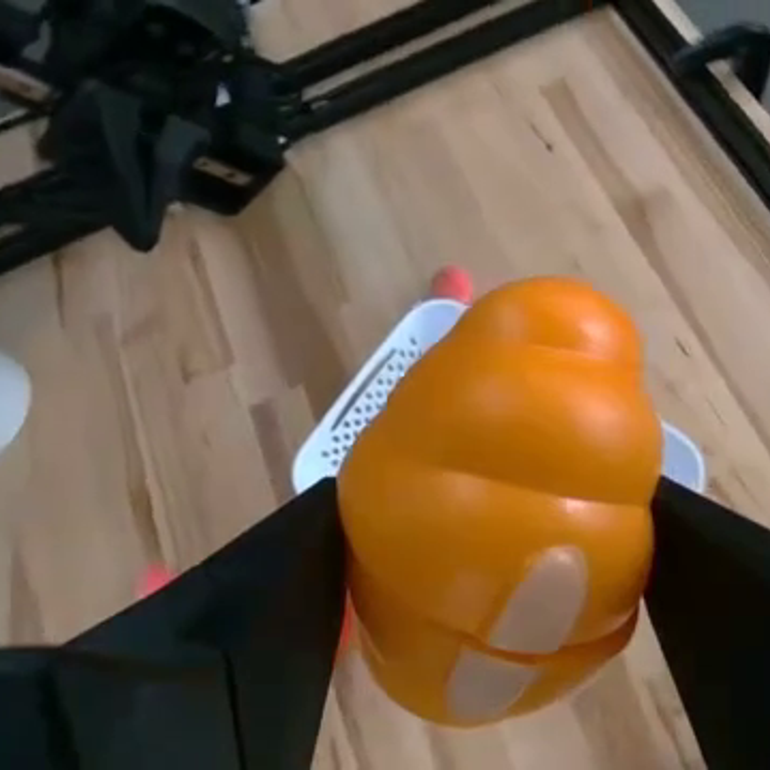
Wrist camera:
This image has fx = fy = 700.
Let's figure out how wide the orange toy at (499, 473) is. about 4 cm
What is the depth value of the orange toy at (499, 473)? about 8 cm
